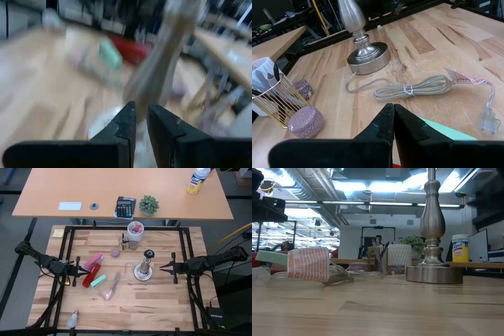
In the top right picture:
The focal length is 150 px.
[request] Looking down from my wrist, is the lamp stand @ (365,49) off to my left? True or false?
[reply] true
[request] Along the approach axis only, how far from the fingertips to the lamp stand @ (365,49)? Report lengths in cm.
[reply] around 33.9 cm
